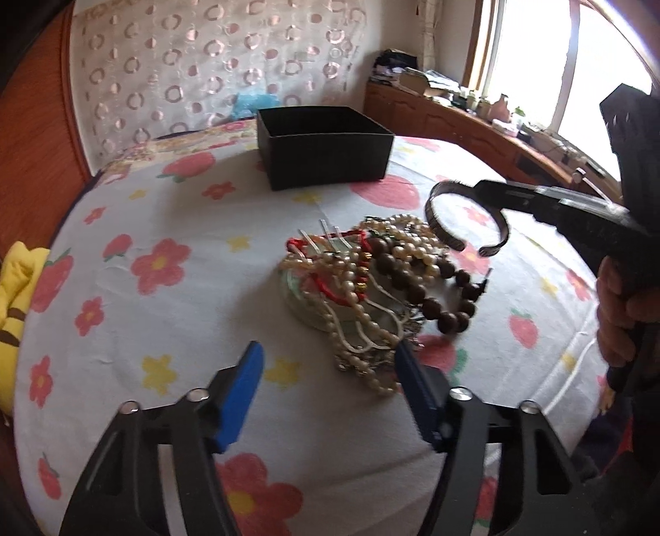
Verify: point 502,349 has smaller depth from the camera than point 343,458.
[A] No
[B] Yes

A

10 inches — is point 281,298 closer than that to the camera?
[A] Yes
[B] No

A

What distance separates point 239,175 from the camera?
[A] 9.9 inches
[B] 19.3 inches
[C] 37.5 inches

A

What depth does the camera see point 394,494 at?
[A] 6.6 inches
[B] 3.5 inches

B

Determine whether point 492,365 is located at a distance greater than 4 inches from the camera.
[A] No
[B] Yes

B

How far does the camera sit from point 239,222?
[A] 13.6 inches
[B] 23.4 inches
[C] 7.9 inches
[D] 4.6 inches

C

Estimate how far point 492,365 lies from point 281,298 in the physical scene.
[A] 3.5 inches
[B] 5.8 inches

B

